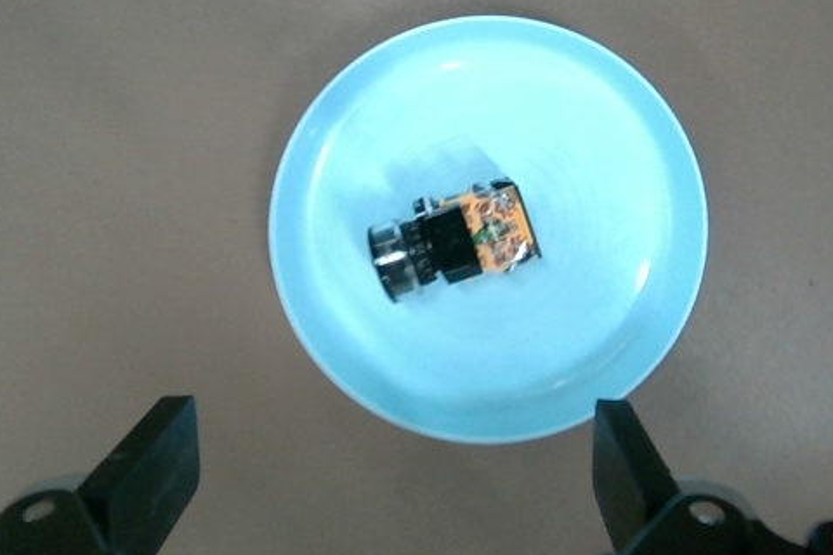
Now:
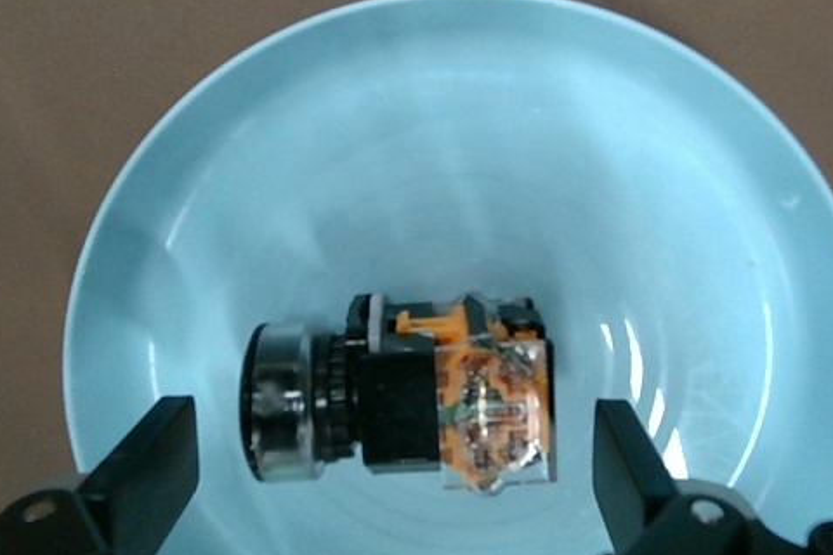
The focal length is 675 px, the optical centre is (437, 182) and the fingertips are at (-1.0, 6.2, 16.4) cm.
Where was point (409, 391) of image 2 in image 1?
[453, 229]
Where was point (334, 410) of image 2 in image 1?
[420, 253]
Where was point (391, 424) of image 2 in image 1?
[449, 248]
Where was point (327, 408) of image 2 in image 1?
[416, 253]
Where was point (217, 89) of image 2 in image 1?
[313, 117]
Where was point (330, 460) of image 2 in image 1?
[426, 282]
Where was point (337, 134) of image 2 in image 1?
[383, 119]
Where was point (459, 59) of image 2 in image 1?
[436, 61]
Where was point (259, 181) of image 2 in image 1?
[347, 158]
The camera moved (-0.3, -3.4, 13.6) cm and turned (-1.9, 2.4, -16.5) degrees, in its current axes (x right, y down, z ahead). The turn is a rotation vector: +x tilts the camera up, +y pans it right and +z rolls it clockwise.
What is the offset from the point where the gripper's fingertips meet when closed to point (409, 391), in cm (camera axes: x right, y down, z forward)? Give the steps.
Match in image 1: (453, 229)
Lens distortion: small
Corrected for the turn = (453, 229) rotated by (1.9, -2.4, 16.5) degrees = (414, 205)
Parallax in y = 205 − 391 = -186 px
Pixels from centre = 205 − 182 = 23 px
Depth = (focal length × move down − pixels from centre × move ahead) / parallax = (675 × (-3.4) − 23 × 13.6) / (-186) = (-2295 − 312.8) / (-186) = -2607.8 / (-186) = 14.0 cm
Right of the camera = (x − centre x) × depth / focal length = (409 − 437) × 14.0 / 675 = -0.6 cm
Down from the camera = (y − centre y) × depth / focal length = (391 − 182) × 14.0 / 675 = 4.3 cm
From the fingertips = (right, down, depth) − fingertips = (-0.6, 4.3, 14.0) − (-1.0, 6.2, 16.4) = (0.4, -1.9, -2.4) cm
Is that point where the fingertips would close? no
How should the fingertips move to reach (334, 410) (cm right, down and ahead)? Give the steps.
Match in image 1: (420, 253)
Lens distortion: small
Corrected for the turn = (420, 253) rotated by (1.9, -2.4, 16.5) degrees = (376, 219)
Parallax in y = 219 − 410 = -191 px
Pixels from centre = 219 − 182 = 37 px
Depth = (focal length × move down − pixels from centre × move ahead) / parallax = (675 × (-3.4) − 37 × 13.6) / (-191) = (-2295 − 503.2) / (-191) = -2798.2 / (-191) = 14.7 cm
Right of the camera = (x − centre x) × depth / focal length = (334 − 437) × 14.7 / 675 = -2.2 cm
Down from the camera = (y − centre y) × depth / focal length = (410 − 182) × 14.7 / 675 = 5.0 cm
From the fingertips = (right, down, depth) − fingertips = (-2.2, 5.0, 14.7) − (-1.0, 6.2, 16.4) = (-1.2, -1.2, -1.7) cm
Is that point where the fingertips would close? maybe
